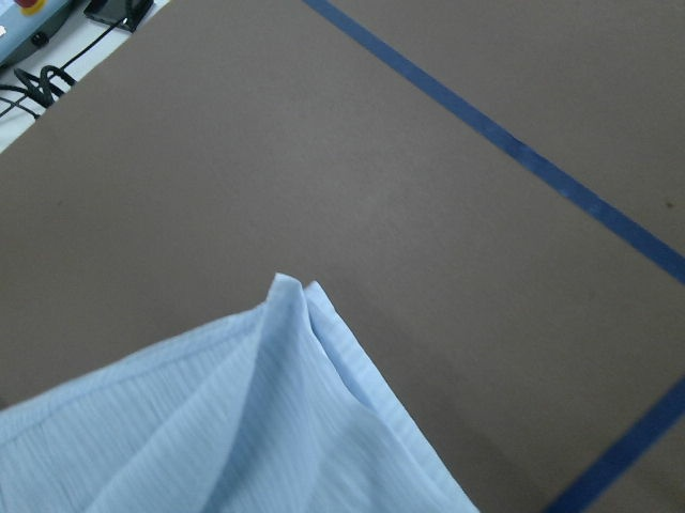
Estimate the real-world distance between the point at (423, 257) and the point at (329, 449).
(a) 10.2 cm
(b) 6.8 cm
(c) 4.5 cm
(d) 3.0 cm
a
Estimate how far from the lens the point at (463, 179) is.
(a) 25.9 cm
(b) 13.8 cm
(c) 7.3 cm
a
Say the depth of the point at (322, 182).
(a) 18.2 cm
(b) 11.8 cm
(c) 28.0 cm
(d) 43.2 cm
c
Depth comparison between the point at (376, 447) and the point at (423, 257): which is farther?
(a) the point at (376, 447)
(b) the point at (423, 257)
b
